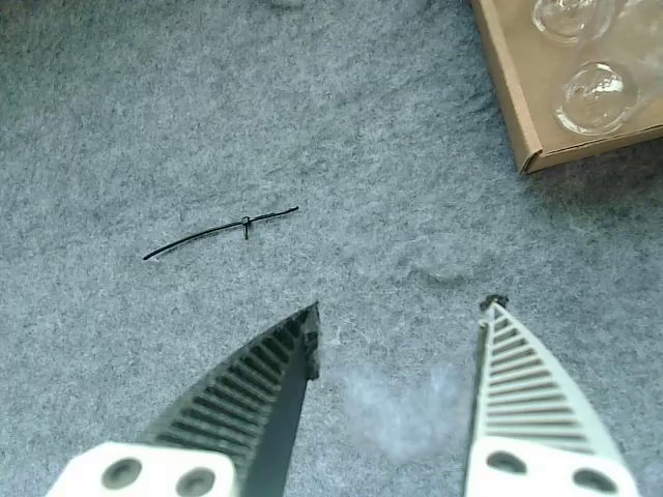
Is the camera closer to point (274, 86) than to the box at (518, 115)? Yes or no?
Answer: no
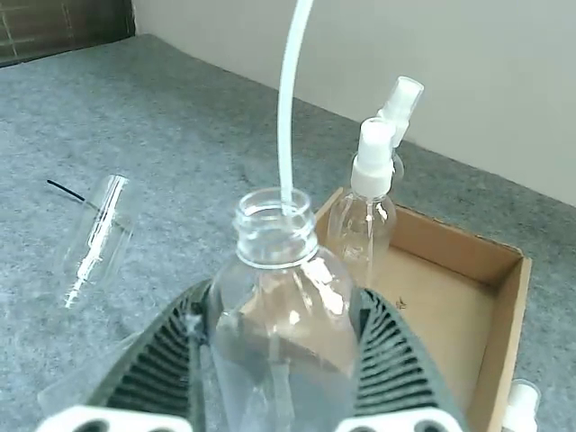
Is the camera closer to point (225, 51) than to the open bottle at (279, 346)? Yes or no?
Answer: no
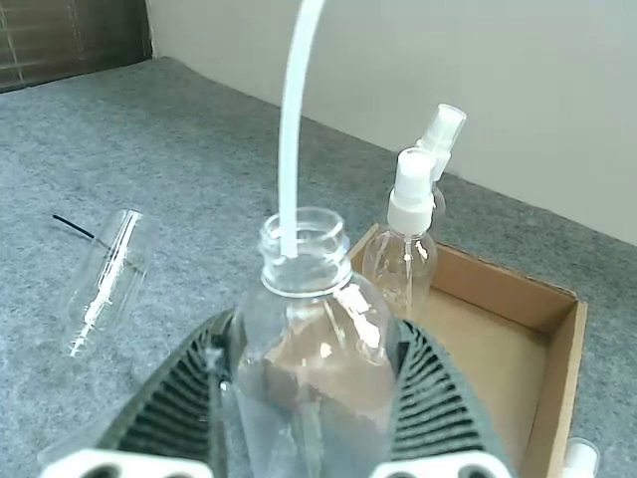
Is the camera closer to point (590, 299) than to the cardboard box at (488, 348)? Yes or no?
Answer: no
